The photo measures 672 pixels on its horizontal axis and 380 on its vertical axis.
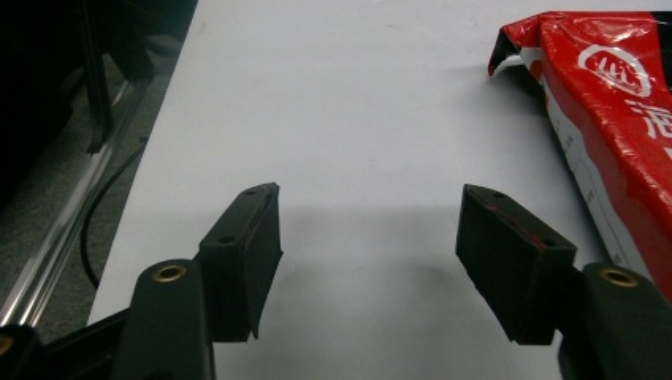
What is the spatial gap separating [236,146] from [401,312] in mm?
98

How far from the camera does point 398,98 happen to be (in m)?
0.164

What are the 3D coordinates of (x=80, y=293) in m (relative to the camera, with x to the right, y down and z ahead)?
(-0.613, 0.247, 0.815)

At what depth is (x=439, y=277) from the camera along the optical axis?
4.52 inches

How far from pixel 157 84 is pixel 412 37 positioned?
4.012 ft

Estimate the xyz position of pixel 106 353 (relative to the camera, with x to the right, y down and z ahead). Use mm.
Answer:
(-43, 31, 64)

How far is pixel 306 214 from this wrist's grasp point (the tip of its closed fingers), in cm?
2.8

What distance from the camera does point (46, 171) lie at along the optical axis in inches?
39.44

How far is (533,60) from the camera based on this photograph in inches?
5.34

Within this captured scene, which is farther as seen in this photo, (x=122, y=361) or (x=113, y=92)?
(x=113, y=92)

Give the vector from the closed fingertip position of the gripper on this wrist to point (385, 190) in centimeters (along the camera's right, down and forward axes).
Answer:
(1.0, -0.7, 2.2)

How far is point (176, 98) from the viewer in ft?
0.570

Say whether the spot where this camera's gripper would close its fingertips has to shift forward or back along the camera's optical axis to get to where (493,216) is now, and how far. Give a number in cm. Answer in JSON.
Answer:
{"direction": "back", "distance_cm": 3.8}

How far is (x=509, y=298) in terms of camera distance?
0.228 feet

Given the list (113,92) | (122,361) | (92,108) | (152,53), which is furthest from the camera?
(152,53)

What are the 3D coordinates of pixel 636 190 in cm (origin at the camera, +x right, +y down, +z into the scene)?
(8.3, 0.0, 9.4)

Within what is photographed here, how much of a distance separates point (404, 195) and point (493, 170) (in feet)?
0.125

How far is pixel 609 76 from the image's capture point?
0.121 meters

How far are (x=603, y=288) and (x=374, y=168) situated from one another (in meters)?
0.094

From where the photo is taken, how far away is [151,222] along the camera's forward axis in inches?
5.25

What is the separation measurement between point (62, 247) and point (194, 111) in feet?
3.143

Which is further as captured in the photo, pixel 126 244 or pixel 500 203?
pixel 126 244

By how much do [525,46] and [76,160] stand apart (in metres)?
1.224

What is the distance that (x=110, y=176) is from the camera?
982mm

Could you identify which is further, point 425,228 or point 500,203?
point 425,228

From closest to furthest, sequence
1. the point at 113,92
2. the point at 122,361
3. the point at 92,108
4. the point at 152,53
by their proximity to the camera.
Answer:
the point at 122,361, the point at 92,108, the point at 113,92, the point at 152,53

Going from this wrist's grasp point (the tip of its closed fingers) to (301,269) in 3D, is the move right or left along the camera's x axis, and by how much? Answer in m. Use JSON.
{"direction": "left", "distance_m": 0.022}
